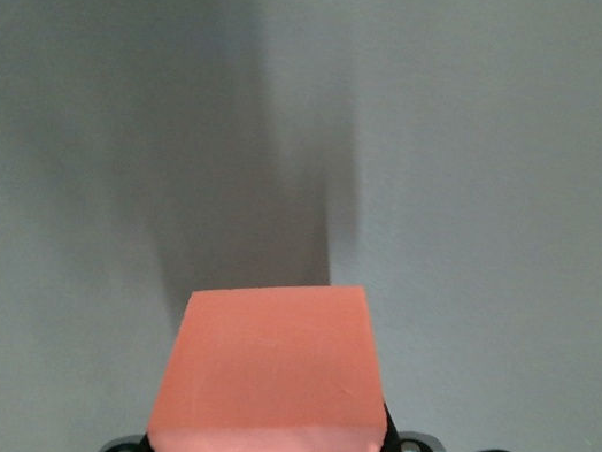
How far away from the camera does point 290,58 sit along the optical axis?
18.2 cm

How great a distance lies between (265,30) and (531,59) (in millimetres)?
112

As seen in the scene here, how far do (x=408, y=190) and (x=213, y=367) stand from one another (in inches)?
4.58

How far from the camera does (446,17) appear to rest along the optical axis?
0.182 m

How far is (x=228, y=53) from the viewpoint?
18.1cm

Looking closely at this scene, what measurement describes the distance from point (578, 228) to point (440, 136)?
8.2 cm

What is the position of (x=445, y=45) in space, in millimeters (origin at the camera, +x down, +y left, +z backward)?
(-74, -59, -184)

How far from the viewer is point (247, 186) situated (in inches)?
7.62

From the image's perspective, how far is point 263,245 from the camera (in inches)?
7.88

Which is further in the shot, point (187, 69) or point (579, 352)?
point (579, 352)

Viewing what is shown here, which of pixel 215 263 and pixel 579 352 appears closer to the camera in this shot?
pixel 215 263

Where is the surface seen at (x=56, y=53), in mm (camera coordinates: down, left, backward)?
(-67, 96, -177)

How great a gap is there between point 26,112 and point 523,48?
205mm

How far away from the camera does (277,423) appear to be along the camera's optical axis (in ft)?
0.366

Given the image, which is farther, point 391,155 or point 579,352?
point 579,352

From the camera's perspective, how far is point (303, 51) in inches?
7.17

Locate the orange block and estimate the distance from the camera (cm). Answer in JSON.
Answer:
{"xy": [271, 393], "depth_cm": 11.9}

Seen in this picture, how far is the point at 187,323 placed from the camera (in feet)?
0.469
